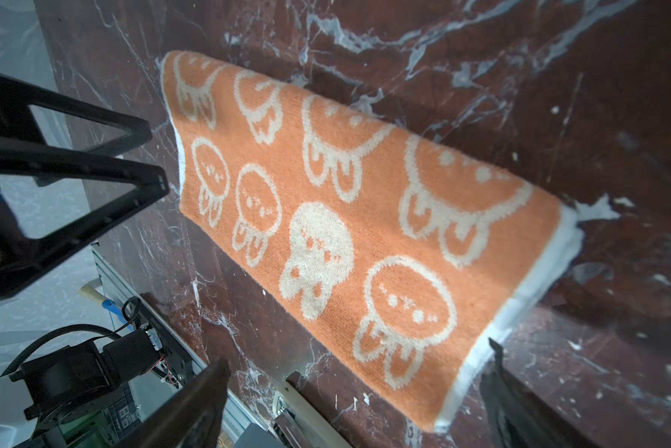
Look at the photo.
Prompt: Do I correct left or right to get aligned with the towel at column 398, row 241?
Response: Right.

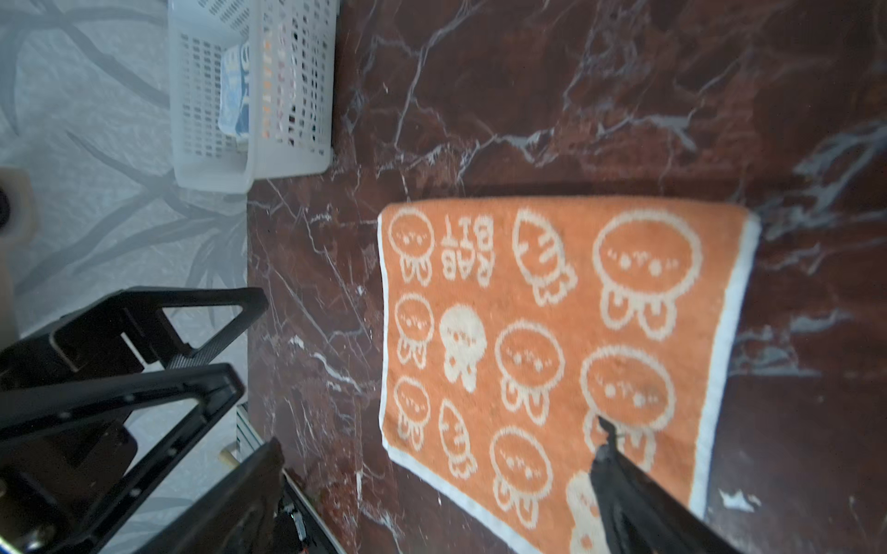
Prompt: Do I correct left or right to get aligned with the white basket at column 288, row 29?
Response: Left.

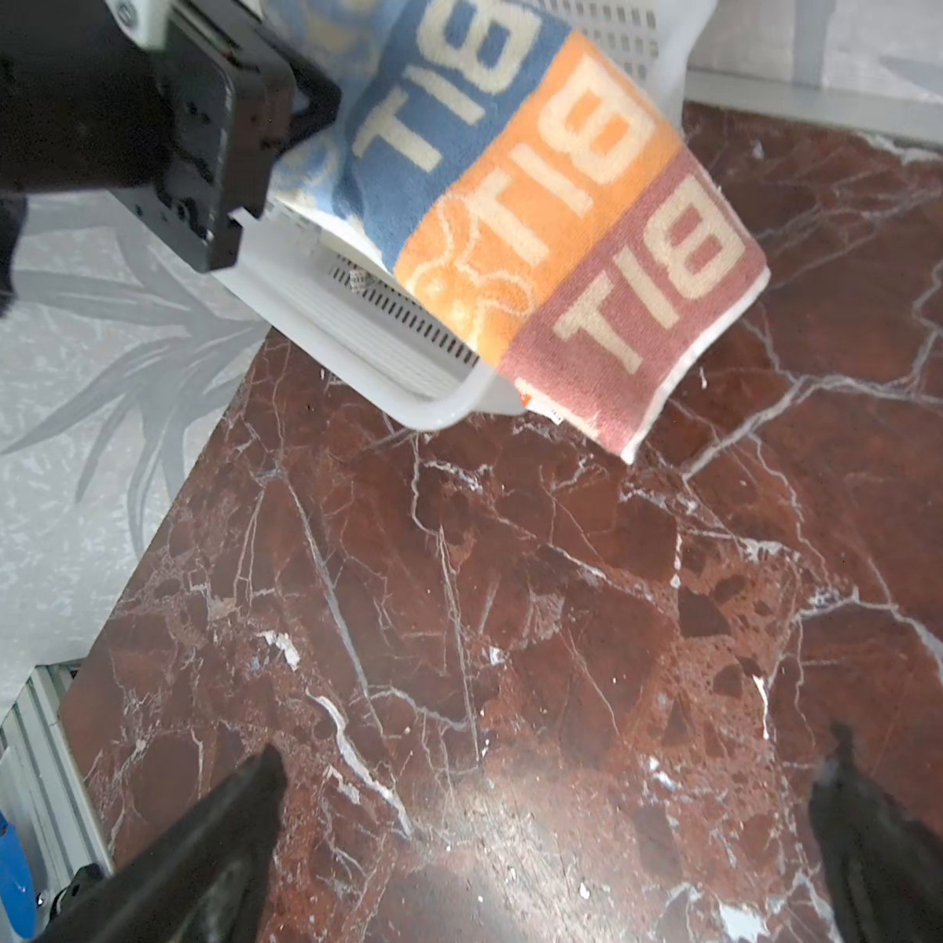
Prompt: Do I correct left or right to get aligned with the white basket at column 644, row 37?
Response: Right.

